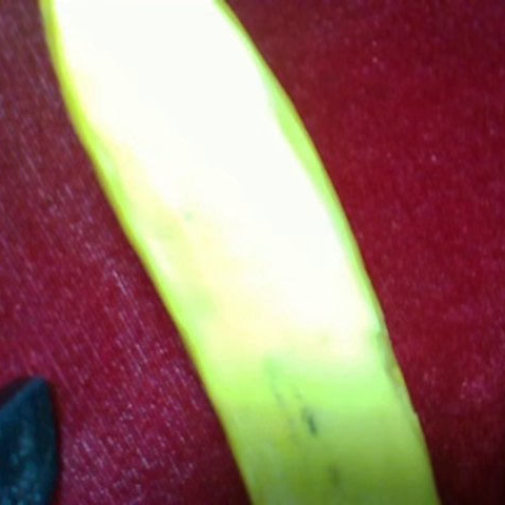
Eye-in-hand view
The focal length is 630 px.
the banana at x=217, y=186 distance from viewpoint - 8.9 cm
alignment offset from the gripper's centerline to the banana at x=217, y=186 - Left by 1.2 cm, up by 4.9 cm
